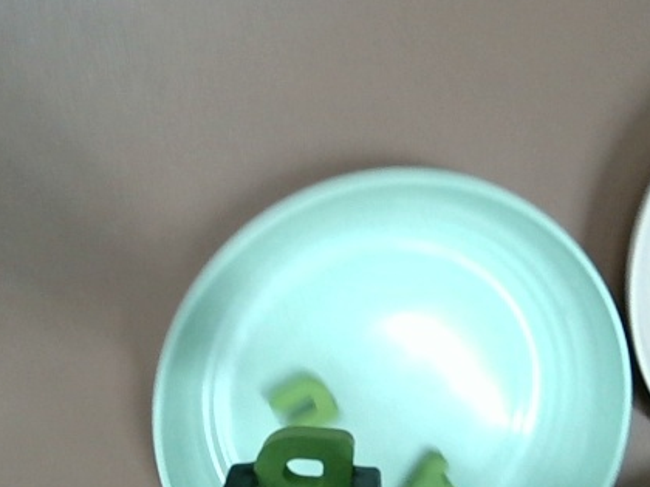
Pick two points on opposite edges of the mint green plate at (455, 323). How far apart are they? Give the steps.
True span ≈ 19.3 cm
Edges: (173, 323), (630, 398)
Span in the image = √((630 − 173)² + (398 − 323)²) = 463 px
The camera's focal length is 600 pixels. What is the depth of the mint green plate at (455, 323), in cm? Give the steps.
Depth = focal length × true span / span in the image = 600 × 19.3 / 463 = 25.0 cm
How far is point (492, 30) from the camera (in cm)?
25.3
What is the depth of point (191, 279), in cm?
24.9
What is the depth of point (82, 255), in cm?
24.2
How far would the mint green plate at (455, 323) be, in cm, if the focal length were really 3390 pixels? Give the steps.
Depth = focal length × true span / span in the image = 3390 × 19.3 / 463 = 141.3 cm
